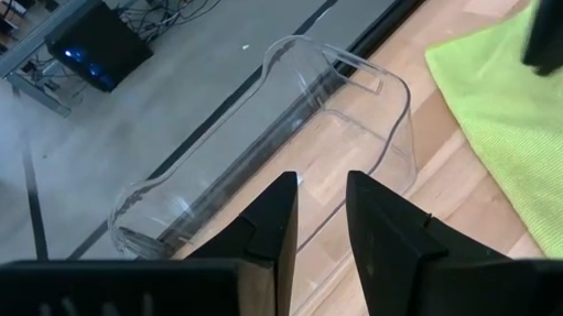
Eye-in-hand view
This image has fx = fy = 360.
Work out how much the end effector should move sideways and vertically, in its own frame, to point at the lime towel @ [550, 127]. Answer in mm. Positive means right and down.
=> [214, 45]
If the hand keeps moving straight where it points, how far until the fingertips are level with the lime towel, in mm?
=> 189
